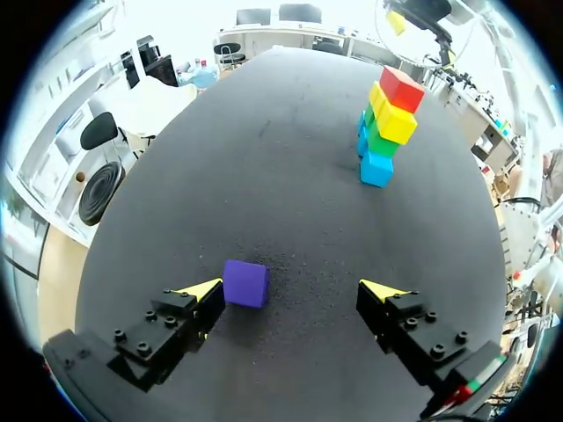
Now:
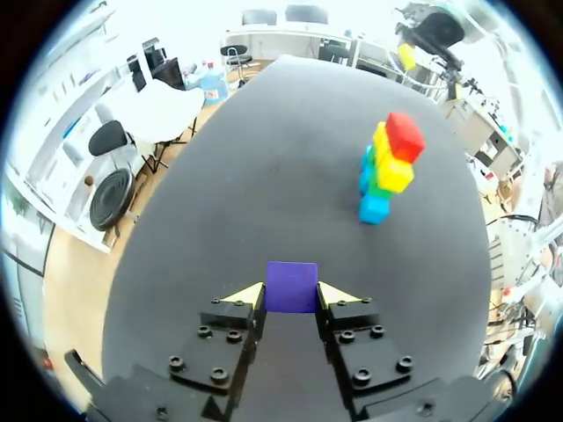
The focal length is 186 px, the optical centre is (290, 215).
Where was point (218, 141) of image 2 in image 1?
[206, 113]
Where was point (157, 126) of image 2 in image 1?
[148, 118]
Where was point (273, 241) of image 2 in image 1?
[261, 203]
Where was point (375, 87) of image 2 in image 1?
[368, 69]
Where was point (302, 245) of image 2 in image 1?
[296, 207]
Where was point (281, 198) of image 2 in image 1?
[272, 159]
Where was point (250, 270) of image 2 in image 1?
[233, 237]
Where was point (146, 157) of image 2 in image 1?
[138, 154]
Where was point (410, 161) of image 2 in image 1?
[411, 111]
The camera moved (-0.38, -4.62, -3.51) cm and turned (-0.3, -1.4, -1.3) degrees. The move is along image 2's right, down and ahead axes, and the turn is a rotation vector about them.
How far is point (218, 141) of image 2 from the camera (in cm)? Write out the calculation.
Match in image 1: (206, 113)
Lens distortion: too large to triangulate
Depth ≈ 30.2 cm
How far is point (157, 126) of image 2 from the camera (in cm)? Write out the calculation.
Match in image 1: (148, 118)
Lens distortion: too large to triangulate
Depth ≈ 85.1 cm
